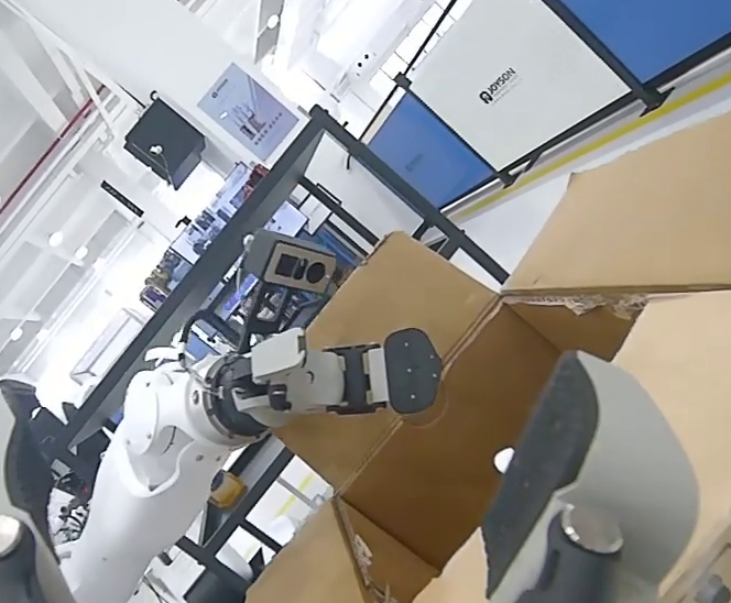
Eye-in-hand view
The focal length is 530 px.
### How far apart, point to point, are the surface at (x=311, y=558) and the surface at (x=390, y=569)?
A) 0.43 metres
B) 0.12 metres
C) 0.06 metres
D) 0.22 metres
C

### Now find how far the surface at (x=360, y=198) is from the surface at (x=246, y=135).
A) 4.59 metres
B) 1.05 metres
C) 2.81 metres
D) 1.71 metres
B

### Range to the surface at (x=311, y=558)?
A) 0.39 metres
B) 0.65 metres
A

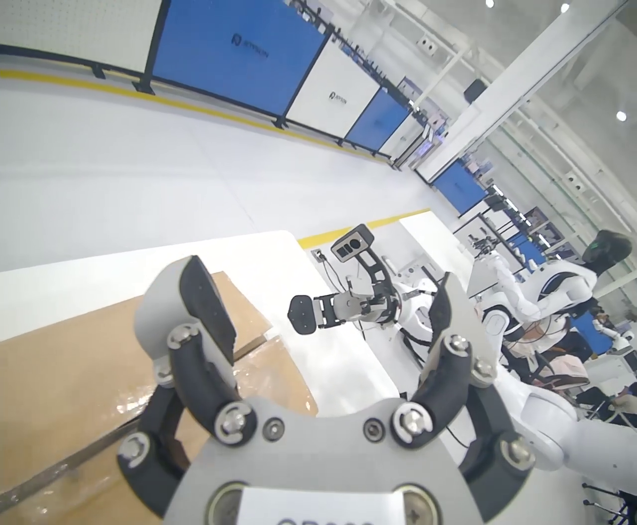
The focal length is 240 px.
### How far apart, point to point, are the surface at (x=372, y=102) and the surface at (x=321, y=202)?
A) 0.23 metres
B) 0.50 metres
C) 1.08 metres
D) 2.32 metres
D

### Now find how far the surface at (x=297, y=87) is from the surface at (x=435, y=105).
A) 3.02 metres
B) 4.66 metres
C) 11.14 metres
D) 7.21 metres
B

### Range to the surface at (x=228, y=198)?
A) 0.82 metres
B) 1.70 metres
B

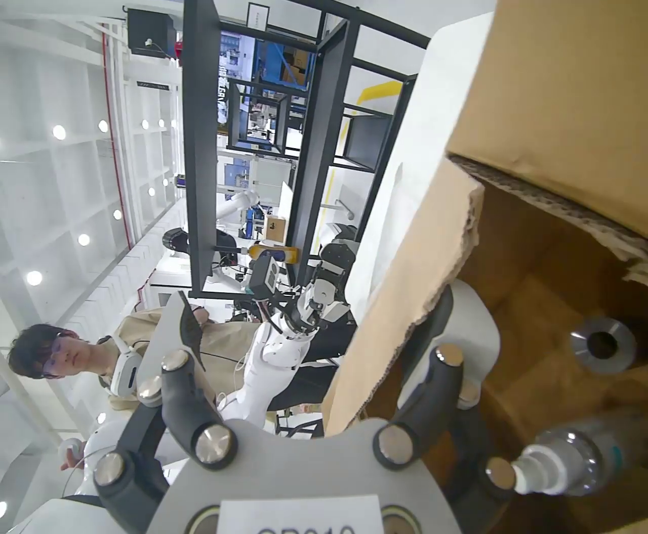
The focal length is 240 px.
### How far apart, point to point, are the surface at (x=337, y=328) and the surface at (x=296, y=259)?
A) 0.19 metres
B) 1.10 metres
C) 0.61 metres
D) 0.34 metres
D

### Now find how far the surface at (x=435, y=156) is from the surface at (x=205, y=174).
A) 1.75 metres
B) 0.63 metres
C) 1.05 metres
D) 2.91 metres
B

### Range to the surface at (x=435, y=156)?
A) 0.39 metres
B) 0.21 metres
A

